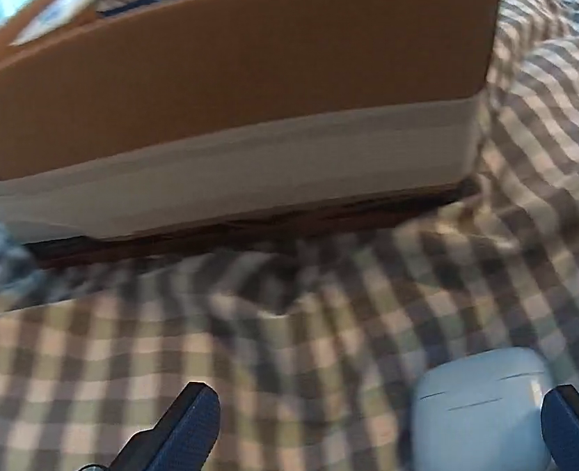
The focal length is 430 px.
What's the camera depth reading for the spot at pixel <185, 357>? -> 14.6 centimeters
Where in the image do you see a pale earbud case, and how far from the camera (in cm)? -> <481, 441>, 10.6 centimeters
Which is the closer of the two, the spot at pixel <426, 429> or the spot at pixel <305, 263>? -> the spot at pixel <426, 429>
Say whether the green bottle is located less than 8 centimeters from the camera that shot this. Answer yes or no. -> not visible
